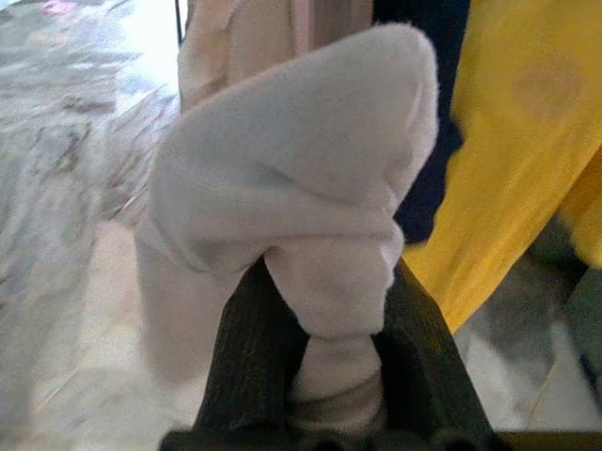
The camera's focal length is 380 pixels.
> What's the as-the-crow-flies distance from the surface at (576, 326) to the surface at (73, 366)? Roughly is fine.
Approx. 103 cm
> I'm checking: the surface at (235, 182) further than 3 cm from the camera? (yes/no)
Yes
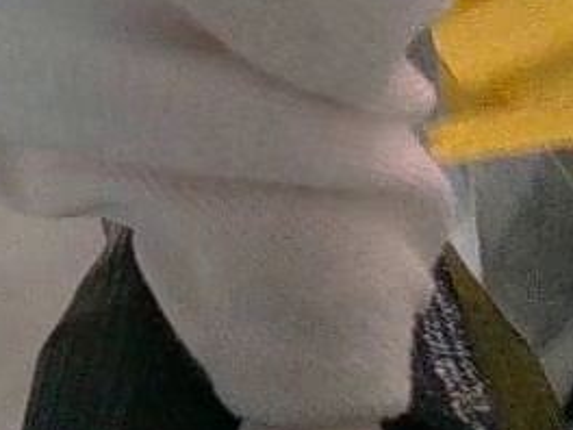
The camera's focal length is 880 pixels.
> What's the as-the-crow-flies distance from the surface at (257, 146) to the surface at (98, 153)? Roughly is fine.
Approx. 1 cm
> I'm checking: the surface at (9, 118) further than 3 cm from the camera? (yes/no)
Yes
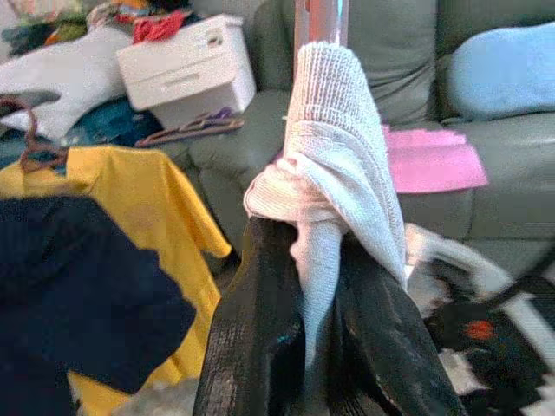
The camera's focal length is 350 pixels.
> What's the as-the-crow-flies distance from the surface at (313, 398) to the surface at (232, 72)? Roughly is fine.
Approx. 107 cm
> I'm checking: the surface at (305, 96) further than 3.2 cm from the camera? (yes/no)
Yes
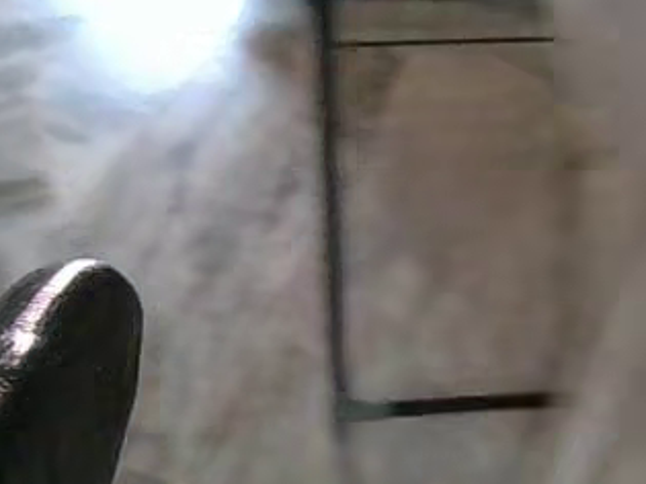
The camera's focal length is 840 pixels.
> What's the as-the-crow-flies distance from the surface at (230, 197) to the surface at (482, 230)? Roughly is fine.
Approx. 31 cm
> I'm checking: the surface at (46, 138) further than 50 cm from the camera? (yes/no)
Yes
